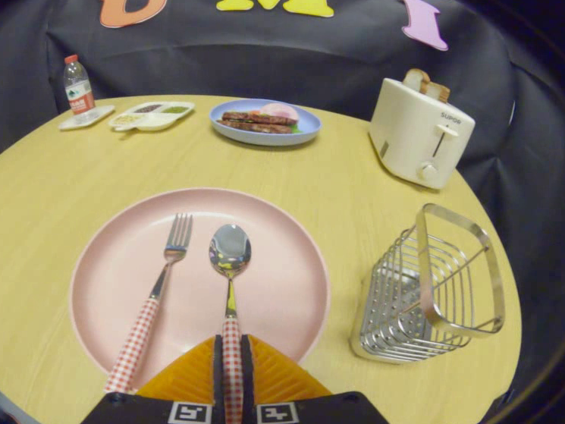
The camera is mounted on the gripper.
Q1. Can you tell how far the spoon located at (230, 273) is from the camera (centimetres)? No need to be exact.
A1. Approximately 18 cm

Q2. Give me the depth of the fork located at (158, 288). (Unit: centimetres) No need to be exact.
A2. Approximately 15 cm

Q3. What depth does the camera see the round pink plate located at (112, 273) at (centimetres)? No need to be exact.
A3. Approximately 16 cm

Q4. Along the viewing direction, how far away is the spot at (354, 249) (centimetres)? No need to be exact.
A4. Approximately 24 cm

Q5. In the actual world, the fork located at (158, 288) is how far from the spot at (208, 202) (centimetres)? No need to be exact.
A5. Approximately 11 cm

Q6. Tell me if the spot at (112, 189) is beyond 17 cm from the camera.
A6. Yes

